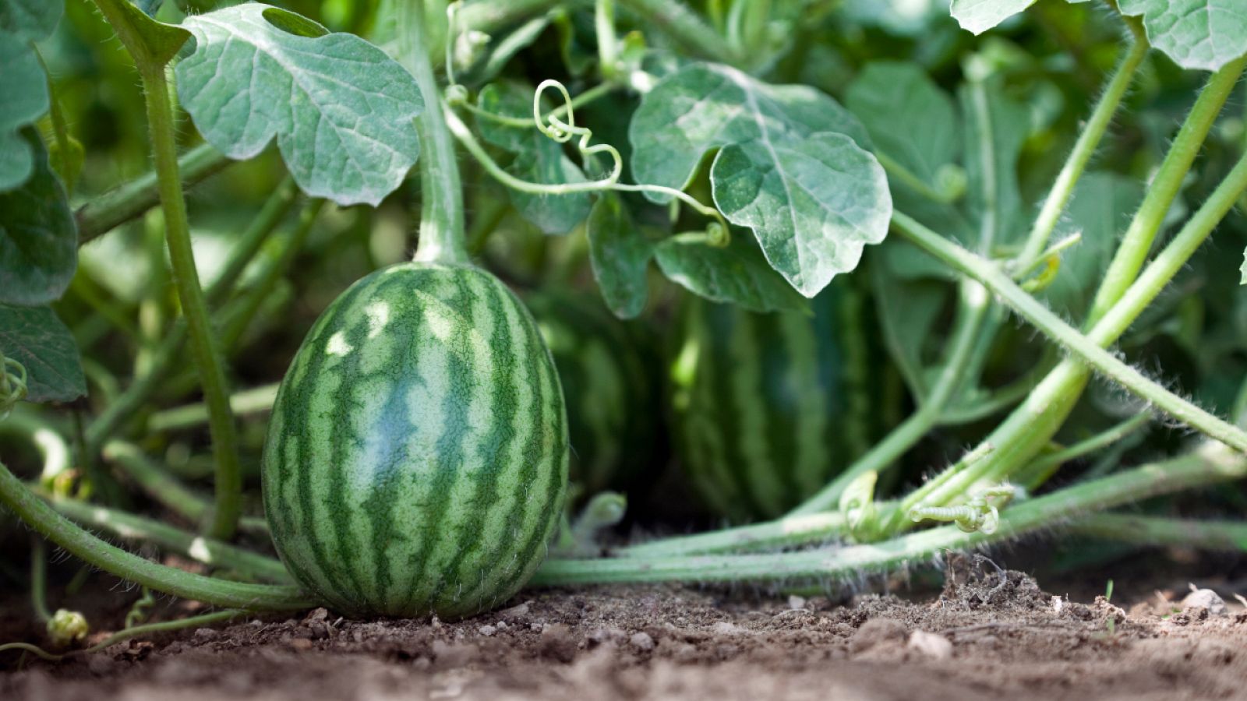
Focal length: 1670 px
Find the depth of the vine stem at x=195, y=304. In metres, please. Approximately 0.772 metres.
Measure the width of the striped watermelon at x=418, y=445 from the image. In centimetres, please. I'd estimate 15.1 centimetres.
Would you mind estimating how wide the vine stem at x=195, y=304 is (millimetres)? My estimate is 11 millimetres.
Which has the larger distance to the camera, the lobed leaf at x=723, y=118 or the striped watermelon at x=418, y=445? Probably the lobed leaf.
